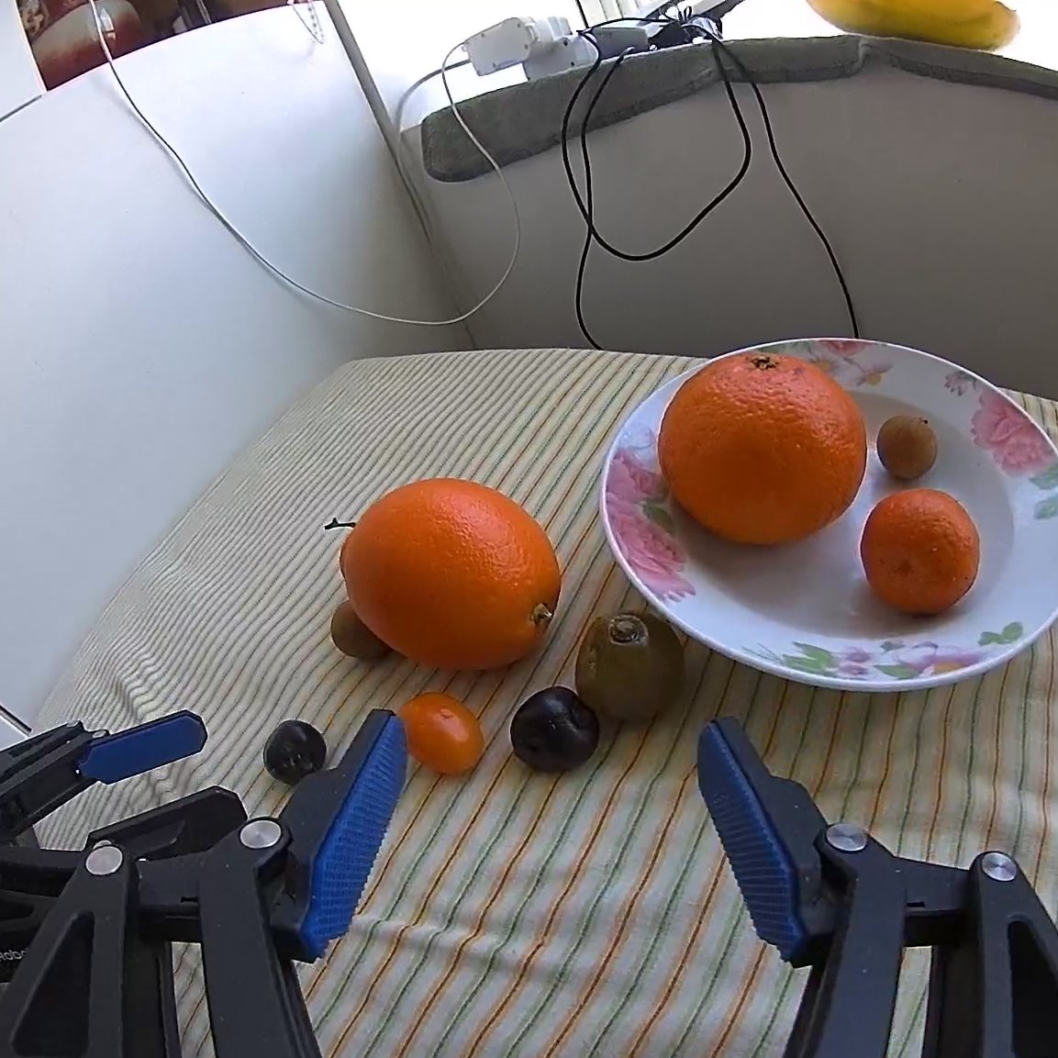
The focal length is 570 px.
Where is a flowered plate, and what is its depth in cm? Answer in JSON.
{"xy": [796, 610], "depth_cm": 16.4}
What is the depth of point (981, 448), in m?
0.17
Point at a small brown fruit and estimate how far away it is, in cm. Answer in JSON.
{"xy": [351, 635], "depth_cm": 21.2}
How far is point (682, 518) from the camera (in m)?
0.20
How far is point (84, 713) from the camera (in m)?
0.26
